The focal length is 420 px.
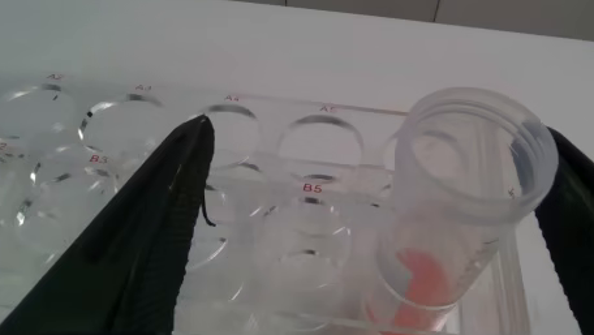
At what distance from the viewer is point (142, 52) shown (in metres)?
0.284

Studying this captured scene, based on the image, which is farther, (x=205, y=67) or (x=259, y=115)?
(x=205, y=67)

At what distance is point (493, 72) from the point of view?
264 mm

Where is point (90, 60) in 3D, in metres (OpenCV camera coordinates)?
(-0.135, -0.070, 0.281)

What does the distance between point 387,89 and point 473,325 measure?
0.469 feet

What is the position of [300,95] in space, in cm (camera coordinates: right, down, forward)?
(0.2, -4.4, 25.6)

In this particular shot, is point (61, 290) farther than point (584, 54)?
No

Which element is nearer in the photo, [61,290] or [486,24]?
[61,290]

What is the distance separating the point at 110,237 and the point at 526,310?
0.545 ft

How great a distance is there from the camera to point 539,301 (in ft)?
0.580

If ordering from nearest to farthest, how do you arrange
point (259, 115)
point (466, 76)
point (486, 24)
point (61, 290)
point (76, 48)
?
point (61, 290)
point (259, 115)
point (466, 76)
point (76, 48)
point (486, 24)

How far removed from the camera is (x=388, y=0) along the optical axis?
3.399 ft

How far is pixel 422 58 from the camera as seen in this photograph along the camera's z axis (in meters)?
0.274

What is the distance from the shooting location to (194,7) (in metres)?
0.313

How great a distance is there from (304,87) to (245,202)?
132 mm

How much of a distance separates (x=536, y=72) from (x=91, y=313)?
285mm

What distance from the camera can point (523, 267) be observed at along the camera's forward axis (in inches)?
7.33

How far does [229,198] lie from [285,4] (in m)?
1.042

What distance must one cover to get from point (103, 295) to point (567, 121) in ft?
0.848

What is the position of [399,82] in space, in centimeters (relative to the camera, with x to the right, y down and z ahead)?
(6.5, -5.3, 26.0)

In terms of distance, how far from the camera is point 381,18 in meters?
0.299

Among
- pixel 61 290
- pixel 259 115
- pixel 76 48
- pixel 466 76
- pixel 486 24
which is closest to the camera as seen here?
pixel 61 290

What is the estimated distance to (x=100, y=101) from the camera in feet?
0.538
